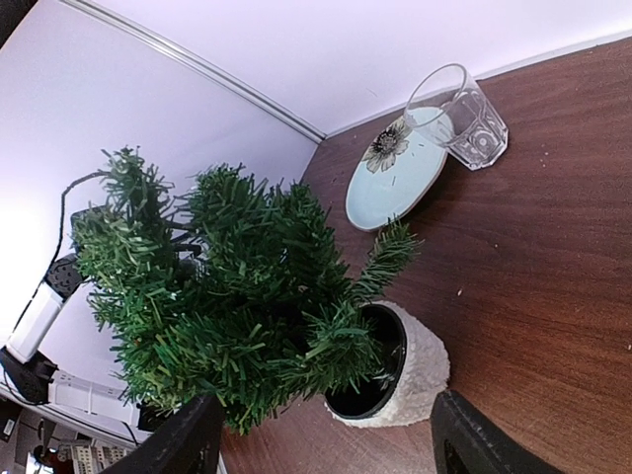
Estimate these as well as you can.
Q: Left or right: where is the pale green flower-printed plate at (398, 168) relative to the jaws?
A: right
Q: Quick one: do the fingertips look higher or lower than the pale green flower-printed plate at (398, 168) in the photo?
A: lower
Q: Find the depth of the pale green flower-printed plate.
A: 45.2 cm
